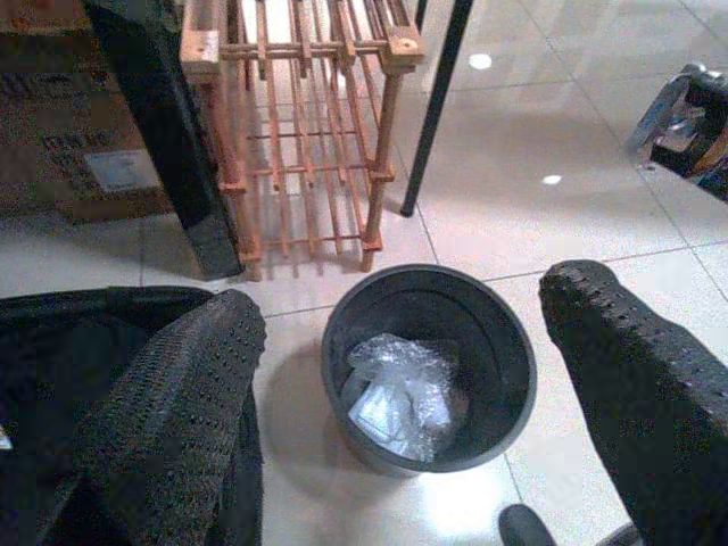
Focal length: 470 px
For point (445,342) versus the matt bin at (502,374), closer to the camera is the matt bin at (502,374).
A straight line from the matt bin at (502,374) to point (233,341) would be 56 cm long.
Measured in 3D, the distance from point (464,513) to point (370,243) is 44 cm.
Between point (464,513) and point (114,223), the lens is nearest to point (464,513).
